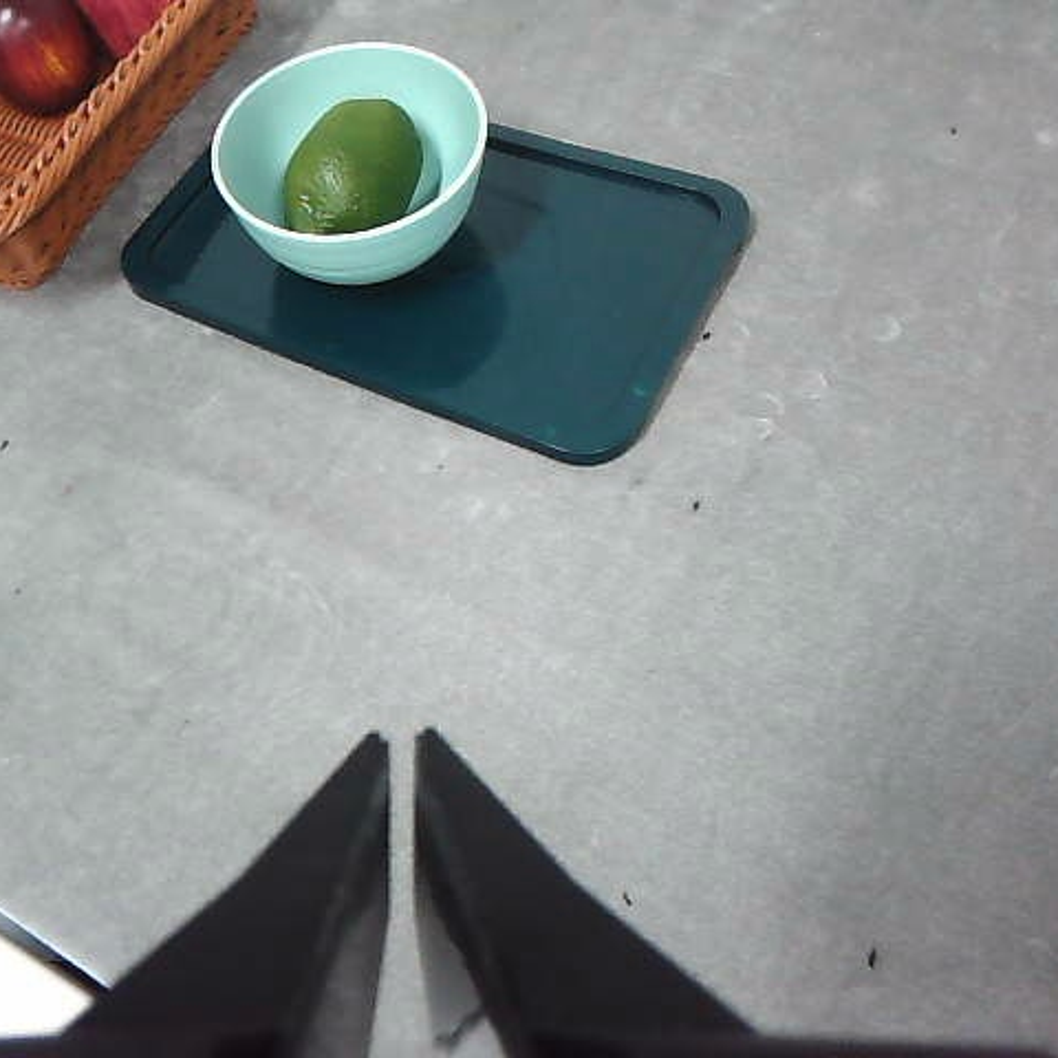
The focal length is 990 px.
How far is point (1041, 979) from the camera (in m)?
0.300
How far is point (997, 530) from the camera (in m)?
0.374
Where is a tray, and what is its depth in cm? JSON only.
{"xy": [600, 287], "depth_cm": 45.0}
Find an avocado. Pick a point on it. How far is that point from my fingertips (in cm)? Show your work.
Where the fingertips would meet: at (404, 764), depth ≈ 12.3 cm
Avocado: at (351, 162), depth ≈ 43.6 cm
Ahead = object depth - fingertip depth = 43.6 - 12.3 = 31.3 cm
Right of the fingertips ≈ -2.1 cm
Down from the fingertips ≈ -18.9 cm
Total distance = √(ahead² + right² + down²) = √(31.3² + (-2.1)² + (-18.9)²) = 36.6 cm
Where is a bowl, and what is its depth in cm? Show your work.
Location: (437, 100)
Edge pixels: (211, 142), (480, 180)
Size in the image = √((480 - 211)² + (180 - 142)²) = 272 px
Physical size ≈ 12.0 cm
Depth = focal length × physical size / size in the image = 990 × 12.0 / 272 = 43.7 cm
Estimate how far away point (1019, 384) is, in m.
0.403
